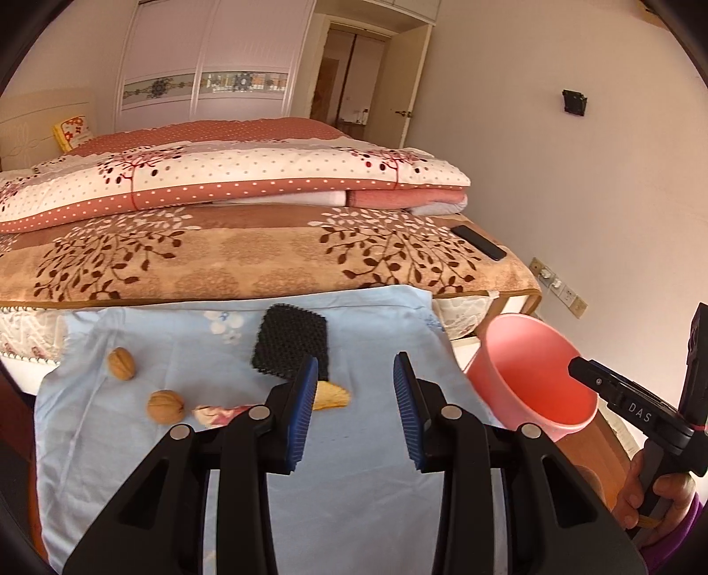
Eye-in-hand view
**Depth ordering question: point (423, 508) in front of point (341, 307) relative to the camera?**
Yes.

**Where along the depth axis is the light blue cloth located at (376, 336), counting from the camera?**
345mm.

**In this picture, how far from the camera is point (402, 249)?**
524mm.

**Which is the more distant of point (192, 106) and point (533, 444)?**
Point (192, 106).

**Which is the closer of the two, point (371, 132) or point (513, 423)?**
Point (513, 423).

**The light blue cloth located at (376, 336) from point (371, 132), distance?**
3275mm.

